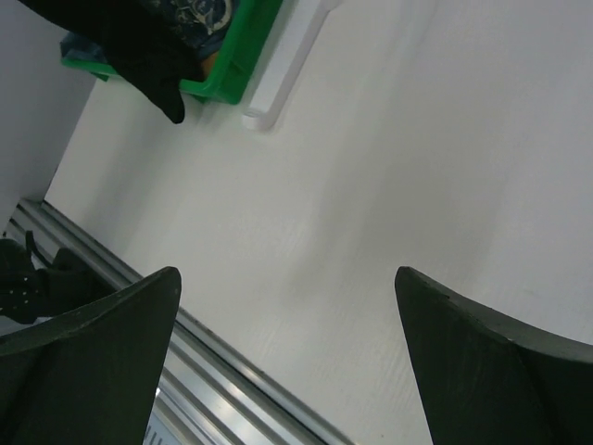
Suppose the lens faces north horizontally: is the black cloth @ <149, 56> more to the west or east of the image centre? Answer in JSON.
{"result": "west"}
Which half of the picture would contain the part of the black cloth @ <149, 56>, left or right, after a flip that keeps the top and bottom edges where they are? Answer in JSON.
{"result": "right"}
